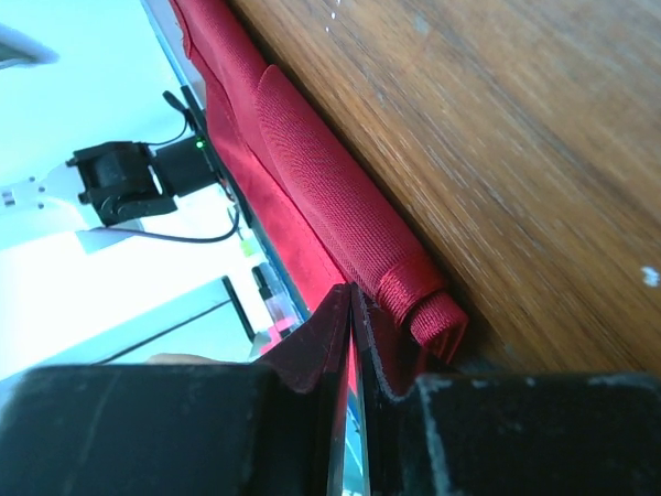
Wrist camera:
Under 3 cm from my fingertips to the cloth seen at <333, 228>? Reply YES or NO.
NO
